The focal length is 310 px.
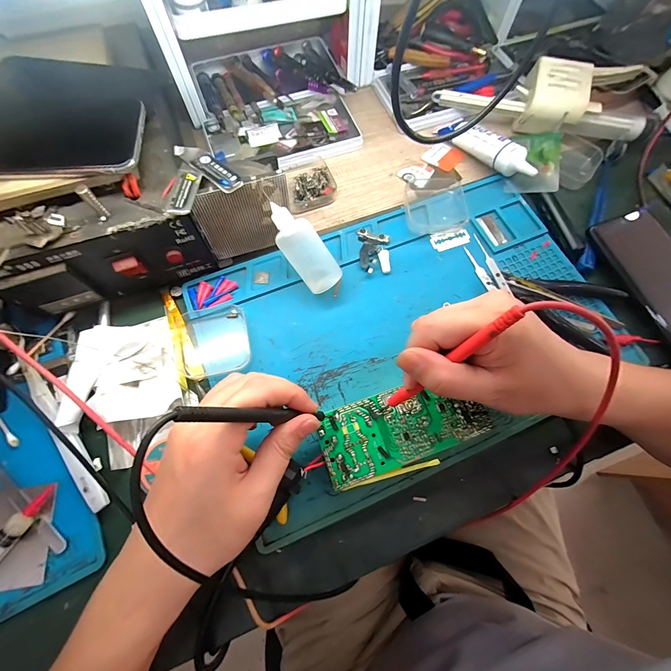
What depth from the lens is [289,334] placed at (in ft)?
0.97

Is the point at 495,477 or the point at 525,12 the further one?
the point at 525,12

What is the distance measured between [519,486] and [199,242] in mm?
337

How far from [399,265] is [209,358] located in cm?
20.7

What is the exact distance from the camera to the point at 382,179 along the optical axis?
369 millimetres

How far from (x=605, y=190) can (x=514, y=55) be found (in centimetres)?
25.6

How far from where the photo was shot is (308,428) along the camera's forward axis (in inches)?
7.74

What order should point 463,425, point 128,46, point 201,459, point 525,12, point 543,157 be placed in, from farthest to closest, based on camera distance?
point 525,12, point 543,157, point 128,46, point 463,425, point 201,459

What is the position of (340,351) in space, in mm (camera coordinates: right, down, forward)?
(5, 15, 291)

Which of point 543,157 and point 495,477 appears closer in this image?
point 495,477

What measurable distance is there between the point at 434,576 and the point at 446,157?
534mm

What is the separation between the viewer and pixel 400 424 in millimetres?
246

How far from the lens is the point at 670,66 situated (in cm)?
42.5

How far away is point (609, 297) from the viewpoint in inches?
11.92

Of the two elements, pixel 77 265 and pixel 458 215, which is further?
pixel 458 215

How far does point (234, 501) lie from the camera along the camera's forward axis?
0.17 m

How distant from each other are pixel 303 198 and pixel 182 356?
208 mm

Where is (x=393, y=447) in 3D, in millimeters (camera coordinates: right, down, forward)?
(45, 87, 241)

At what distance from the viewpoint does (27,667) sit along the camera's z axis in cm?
21.1

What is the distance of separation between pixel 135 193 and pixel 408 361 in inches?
9.46

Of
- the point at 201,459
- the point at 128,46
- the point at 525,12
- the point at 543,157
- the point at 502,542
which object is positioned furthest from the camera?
the point at 525,12

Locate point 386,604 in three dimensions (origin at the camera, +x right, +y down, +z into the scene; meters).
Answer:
(0.062, 0.329, 0.381)

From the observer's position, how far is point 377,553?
24.2 centimetres
